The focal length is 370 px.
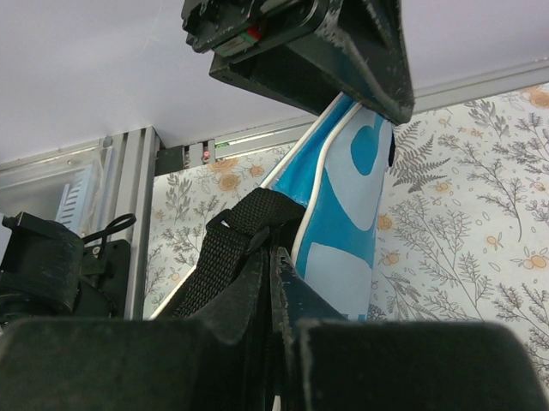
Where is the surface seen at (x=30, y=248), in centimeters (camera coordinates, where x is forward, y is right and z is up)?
(28.8, -19.2, -3.4)

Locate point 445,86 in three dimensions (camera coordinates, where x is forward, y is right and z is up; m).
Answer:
(0.541, 0.249, 0.173)

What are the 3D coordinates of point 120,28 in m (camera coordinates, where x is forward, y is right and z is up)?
(0.462, -0.193, 0.222)

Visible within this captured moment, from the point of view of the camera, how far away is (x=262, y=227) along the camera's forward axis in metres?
0.143

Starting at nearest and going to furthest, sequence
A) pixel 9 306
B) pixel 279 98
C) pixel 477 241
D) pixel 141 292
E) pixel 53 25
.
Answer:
pixel 279 98 < pixel 9 306 < pixel 477 241 < pixel 141 292 < pixel 53 25

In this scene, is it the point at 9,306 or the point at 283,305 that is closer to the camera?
the point at 283,305

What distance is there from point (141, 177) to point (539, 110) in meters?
0.522

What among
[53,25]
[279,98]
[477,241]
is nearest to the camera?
[279,98]

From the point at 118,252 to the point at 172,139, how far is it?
9.32 inches

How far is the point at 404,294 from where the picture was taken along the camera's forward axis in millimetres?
352

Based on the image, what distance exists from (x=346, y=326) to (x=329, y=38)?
117 millimetres

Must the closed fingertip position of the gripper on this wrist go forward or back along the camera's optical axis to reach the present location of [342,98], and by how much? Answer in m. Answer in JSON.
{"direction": "forward", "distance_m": 0.034}

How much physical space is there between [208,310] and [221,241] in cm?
5.8

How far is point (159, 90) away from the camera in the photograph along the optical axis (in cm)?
53.8

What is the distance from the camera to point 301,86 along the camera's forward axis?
0.193 m

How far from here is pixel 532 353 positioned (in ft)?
0.994

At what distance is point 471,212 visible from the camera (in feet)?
1.278

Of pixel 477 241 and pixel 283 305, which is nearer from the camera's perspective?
pixel 283 305

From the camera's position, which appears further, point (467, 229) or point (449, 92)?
point (449, 92)

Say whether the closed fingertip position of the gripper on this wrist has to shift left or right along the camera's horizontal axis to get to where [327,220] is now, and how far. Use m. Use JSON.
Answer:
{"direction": "right", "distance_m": 0.025}

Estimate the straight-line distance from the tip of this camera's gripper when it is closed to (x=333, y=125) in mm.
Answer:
71

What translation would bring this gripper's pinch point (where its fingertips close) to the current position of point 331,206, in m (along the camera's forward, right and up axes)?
(0.016, 0.027, 0.019)

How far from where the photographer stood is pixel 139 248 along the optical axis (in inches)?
17.37

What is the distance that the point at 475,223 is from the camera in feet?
1.252

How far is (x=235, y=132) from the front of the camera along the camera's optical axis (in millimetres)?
603

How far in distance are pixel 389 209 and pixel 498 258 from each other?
0.375 ft

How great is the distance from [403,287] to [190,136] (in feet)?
1.334
